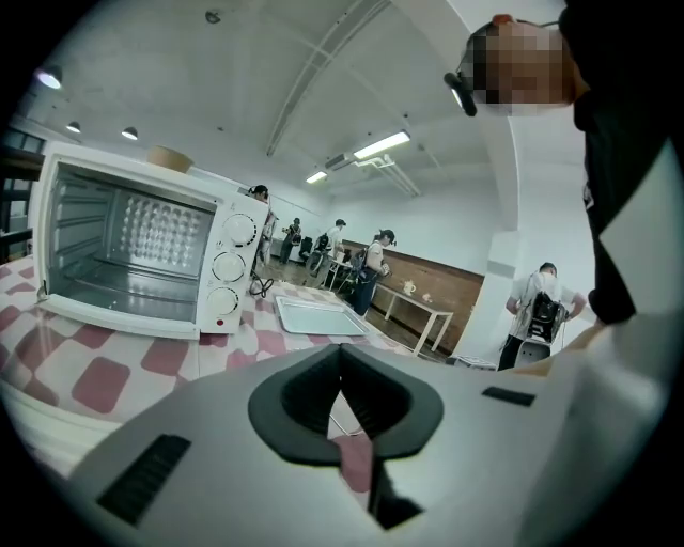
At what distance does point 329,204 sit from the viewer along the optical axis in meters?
5.879

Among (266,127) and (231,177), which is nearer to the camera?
(266,127)

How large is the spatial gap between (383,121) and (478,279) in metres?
3.091

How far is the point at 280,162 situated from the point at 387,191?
377.5 cm

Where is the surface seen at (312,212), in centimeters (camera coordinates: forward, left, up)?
(571.4, 97.4, 210.0)

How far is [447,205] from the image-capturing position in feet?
8.681

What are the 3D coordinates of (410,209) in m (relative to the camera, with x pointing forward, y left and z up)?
(3.295, -1.595, 1.314)

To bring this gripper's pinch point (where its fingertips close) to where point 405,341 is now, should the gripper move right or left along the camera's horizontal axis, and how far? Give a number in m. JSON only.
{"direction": "right", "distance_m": 1.082}

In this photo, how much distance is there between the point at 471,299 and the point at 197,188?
305.6cm

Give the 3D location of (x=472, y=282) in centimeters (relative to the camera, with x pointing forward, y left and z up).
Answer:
(213.5, -212.8, -21.8)

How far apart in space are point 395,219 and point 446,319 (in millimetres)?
2421

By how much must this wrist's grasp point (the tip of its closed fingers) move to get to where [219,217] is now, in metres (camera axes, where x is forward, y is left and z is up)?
(0.102, 0.194, 0.134)

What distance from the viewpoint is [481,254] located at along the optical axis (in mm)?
2079

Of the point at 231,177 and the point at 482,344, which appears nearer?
the point at 482,344

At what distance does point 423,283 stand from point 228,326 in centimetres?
315.5

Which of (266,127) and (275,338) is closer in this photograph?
(275,338)

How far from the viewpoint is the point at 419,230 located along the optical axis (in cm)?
306.8

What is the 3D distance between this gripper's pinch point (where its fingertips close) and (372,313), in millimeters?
3349

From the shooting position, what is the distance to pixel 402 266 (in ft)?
10.800

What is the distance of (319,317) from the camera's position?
574 millimetres

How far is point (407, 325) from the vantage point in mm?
2846

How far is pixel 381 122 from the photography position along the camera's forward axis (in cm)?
221.7

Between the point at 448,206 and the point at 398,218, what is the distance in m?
1.152

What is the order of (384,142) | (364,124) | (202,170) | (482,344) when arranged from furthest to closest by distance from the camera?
(202,170) → (364,124) → (384,142) → (482,344)

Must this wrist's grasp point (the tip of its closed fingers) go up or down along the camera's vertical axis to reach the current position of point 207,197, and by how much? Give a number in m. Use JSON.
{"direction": "up", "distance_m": 0.163}

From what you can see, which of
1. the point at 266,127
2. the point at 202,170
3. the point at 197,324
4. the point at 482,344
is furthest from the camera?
the point at 202,170

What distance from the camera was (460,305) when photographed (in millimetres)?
2234
